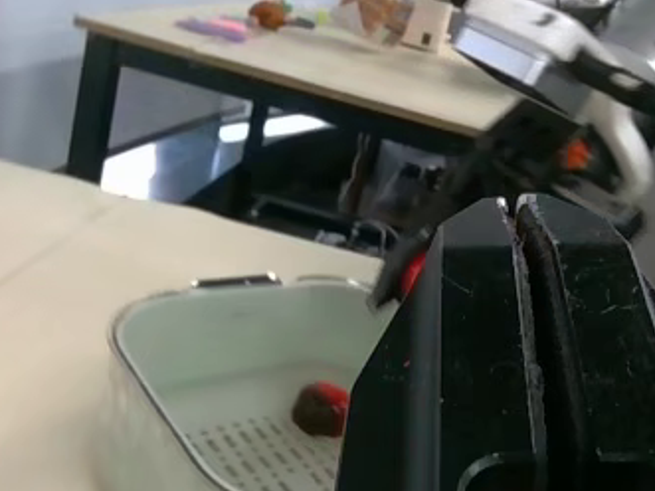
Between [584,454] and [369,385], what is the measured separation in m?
0.019

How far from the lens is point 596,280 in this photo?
69 millimetres

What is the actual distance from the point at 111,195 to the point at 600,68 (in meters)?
0.483

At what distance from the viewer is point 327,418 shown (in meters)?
0.379

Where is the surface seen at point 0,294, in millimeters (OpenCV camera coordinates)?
(-191, 27, 498)

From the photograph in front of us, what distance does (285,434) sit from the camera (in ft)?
1.246

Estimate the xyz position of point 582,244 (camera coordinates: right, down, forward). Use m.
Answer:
(0.025, 0.000, 0.073)

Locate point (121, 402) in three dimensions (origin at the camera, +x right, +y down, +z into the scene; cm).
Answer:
(-7.7, 5.9, 32.0)

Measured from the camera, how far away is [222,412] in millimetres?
381

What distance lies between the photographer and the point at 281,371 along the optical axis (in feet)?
1.334

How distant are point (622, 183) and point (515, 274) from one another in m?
0.268

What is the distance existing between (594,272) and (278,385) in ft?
1.126

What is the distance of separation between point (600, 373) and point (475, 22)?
0.257 meters

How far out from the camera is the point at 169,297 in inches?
14.25

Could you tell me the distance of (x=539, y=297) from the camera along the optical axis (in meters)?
0.071

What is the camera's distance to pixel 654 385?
6.0 cm

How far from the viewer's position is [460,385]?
0.203ft
